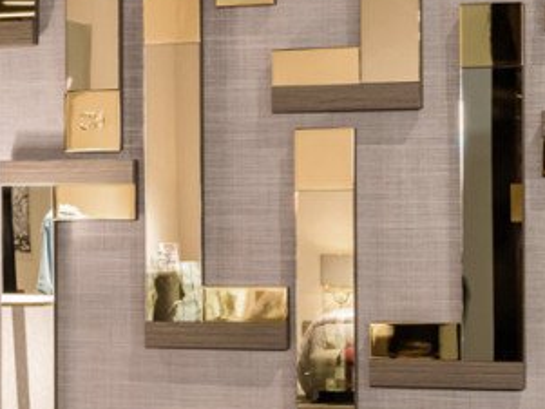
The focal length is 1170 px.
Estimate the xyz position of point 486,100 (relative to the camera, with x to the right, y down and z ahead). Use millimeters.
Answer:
(313, -153, 1696)

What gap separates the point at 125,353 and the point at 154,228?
20 centimetres

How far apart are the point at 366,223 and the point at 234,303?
24 cm

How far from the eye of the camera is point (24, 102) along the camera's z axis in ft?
6.35

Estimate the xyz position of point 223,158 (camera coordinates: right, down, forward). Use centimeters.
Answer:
(-8, -7, 183)

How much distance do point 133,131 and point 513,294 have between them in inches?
25.7

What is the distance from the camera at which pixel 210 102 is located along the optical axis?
1841 mm

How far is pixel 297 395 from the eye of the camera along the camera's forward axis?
178cm

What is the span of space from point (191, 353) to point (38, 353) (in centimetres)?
25

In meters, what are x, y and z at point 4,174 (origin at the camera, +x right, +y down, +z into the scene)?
(-0.43, -0.05, 1.92)

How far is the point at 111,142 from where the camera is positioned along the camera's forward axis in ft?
6.16

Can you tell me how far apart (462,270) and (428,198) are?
0.39 feet

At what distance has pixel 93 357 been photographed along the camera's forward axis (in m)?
1.89

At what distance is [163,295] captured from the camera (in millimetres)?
1845

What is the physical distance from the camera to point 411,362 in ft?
5.65

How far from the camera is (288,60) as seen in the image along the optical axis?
179 centimetres

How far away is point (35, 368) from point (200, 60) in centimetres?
56

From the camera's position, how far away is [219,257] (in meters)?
1.84
